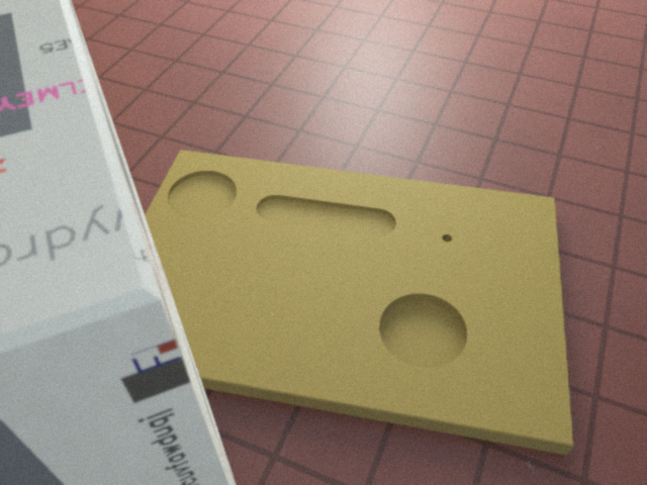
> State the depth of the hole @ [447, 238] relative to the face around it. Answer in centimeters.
0.3 cm
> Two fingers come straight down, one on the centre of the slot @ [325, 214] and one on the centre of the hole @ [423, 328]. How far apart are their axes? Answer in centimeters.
7.9 cm
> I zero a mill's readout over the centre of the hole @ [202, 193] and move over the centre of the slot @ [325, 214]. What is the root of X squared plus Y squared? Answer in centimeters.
6.5 cm
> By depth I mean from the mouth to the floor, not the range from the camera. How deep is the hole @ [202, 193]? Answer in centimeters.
0.3 cm
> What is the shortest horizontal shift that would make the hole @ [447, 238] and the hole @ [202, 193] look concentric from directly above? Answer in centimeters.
12.6 cm
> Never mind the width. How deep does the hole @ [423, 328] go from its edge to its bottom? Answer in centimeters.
0.6 cm
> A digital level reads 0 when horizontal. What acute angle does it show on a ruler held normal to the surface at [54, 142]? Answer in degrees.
90°
